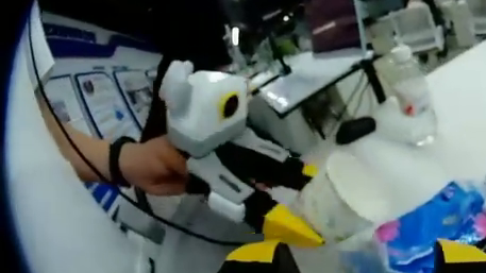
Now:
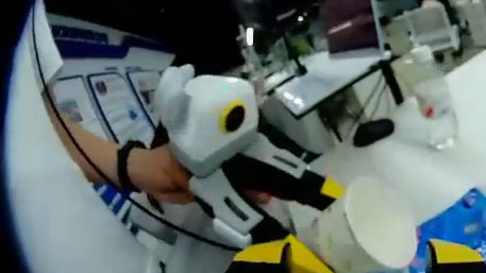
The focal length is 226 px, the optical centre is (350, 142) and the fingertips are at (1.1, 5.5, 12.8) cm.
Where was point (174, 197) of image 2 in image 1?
[165, 187]
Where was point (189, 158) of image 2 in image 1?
[190, 140]
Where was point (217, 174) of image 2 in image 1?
[212, 156]
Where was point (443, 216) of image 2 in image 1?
[422, 209]
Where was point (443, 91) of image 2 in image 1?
[423, 90]
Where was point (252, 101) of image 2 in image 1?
[244, 93]
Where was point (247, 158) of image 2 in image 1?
[236, 147]
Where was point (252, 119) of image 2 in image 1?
[244, 109]
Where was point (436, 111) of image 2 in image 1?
[415, 108]
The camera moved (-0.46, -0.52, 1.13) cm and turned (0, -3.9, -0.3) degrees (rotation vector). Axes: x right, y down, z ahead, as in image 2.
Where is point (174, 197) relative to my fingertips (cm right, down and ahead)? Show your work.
Match in image 1: (165, 187)
Lens distortion: too large to triangulate
Depth ≈ 17.5 cm
Right of the camera ≈ -18.0 cm
Down from the camera ≈ 5.6 cm
Offset = (right, down, depth) − fingertips = (-18.0, 5.6, 17.5) − (1.1, 5.5, 12.8) = (-19.1, 0.1, 4.7) cm
If I closed now, would that point be between the fingertips? no
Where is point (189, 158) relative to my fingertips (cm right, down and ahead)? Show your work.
Match in image 1: (190, 140)
Lens distortion: too large to triangulate
Depth ≈ 13.4 cm
Right of the camera ≈ -11.7 cm
Down from the camera ≈ 1.2 cm
Offset = (right, down, depth) − fingertips = (-11.7, 1.2, 13.4) − (1.1, 5.5, 12.8) = (-12.8, -4.3, 0.6) cm
If I closed now, would that point be between the fingertips? no
